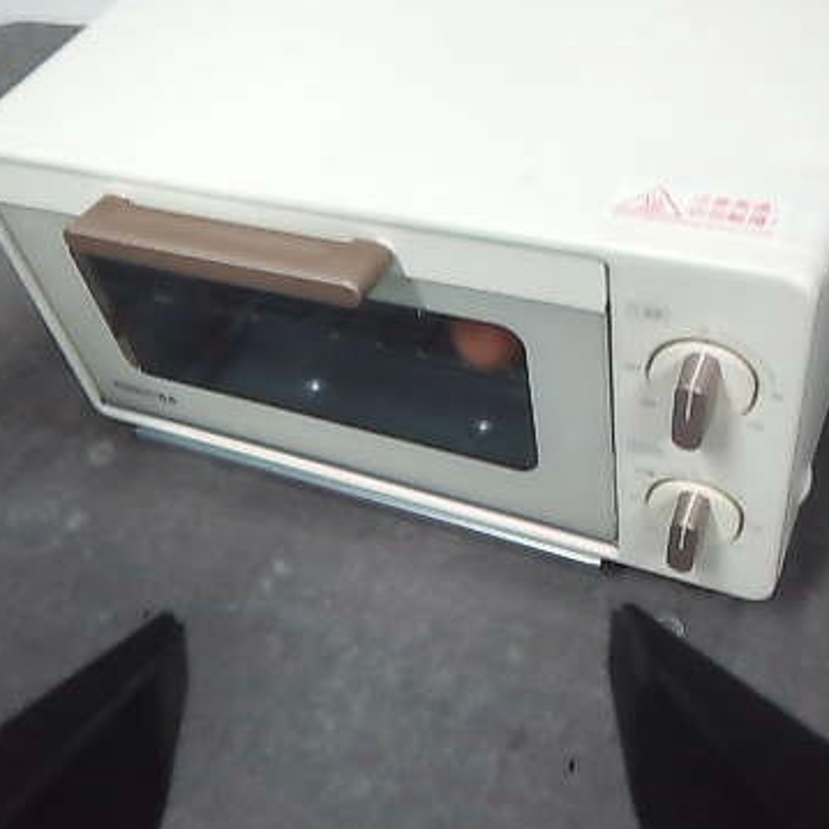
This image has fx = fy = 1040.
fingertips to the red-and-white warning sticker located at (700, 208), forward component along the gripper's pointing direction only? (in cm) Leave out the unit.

23.0

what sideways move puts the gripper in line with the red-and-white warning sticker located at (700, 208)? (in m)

0.098 to the right

